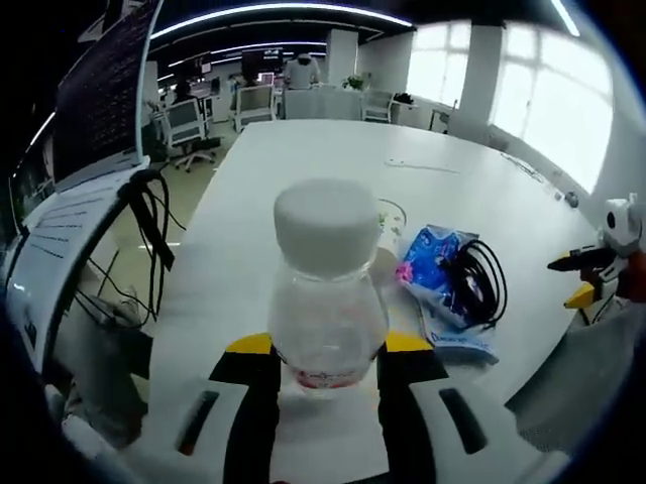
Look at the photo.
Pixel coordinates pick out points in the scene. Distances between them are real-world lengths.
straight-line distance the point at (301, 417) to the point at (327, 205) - 18.6 cm
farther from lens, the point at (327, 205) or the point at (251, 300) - the point at (251, 300)
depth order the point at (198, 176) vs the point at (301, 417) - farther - the point at (198, 176)
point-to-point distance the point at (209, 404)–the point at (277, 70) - 358.5 cm
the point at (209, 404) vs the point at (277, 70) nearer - the point at (209, 404)
